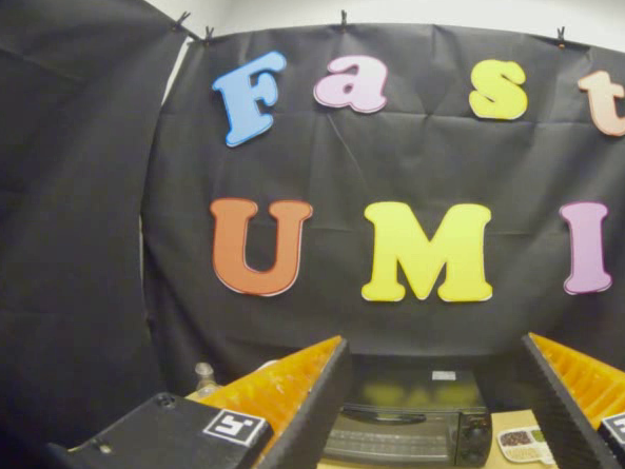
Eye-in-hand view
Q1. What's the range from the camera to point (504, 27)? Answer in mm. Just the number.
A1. 939

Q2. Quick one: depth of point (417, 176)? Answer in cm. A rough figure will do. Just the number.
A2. 87

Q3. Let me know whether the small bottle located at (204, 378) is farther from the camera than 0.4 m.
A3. yes

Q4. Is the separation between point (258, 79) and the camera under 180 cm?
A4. yes

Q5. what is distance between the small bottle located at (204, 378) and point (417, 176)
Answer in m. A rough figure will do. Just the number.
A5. 0.80

